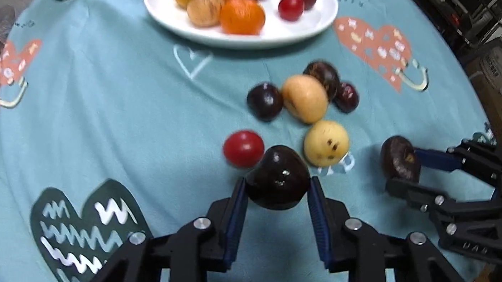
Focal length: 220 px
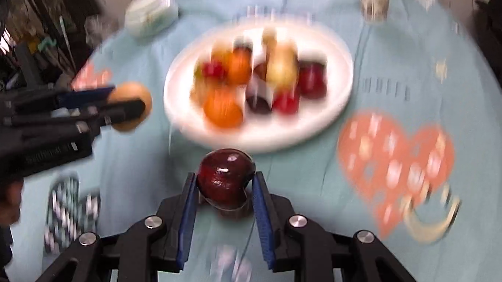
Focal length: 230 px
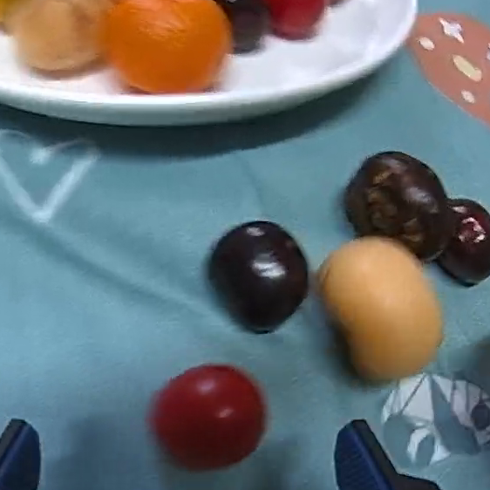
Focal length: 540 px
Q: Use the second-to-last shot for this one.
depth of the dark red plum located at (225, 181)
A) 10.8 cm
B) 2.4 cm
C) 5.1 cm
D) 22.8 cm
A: A)
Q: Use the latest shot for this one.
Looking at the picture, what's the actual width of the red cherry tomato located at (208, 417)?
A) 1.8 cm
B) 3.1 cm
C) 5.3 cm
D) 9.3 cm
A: B)
